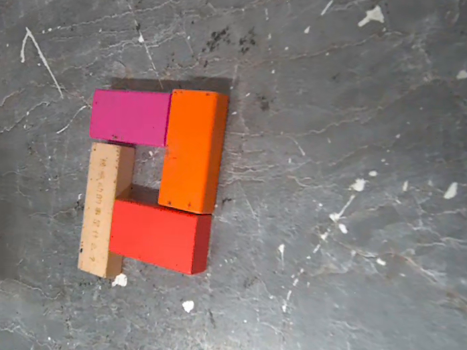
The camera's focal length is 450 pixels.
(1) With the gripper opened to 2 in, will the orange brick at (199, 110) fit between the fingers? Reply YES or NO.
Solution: YES
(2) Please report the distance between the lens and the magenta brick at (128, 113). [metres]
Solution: about 0.265 m
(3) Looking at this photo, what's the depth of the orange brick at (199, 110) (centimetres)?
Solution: about 23.9 cm
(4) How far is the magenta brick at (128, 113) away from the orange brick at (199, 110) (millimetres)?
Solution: about 50 mm
